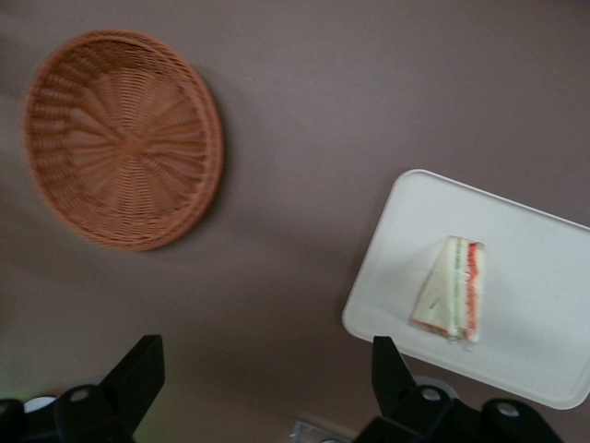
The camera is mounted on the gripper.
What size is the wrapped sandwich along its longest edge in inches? around 5.2 inches
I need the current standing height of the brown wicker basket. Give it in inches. around 2.4 inches
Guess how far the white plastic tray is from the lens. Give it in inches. around 20.5 inches
